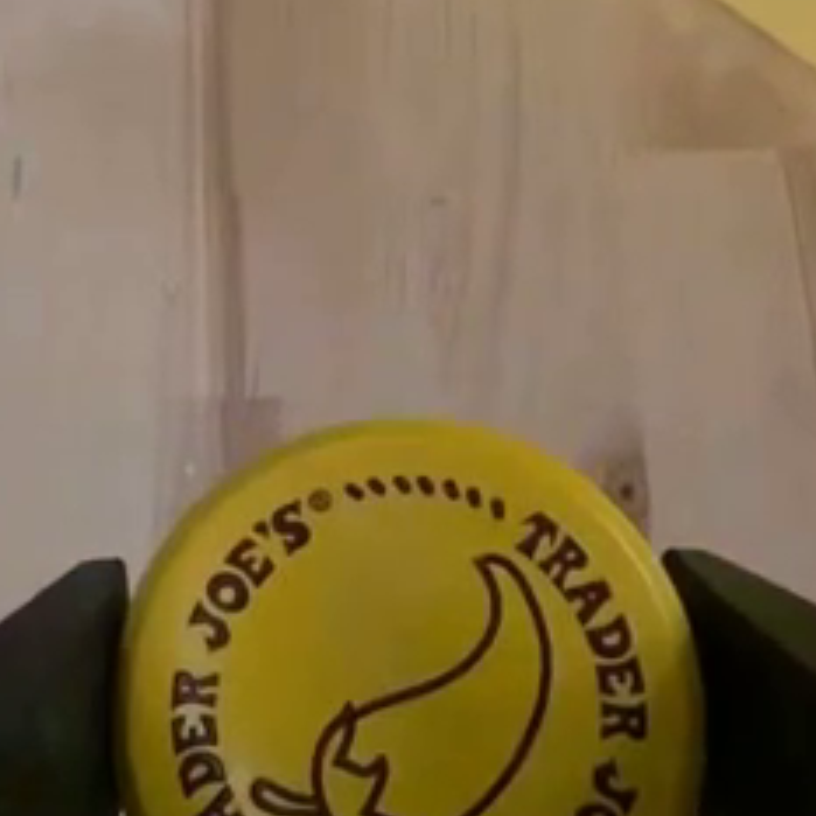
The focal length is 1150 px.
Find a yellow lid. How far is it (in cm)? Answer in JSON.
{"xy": [411, 716], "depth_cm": 9.0}
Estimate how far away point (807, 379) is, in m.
0.207
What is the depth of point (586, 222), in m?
0.217
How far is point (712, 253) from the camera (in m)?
0.214
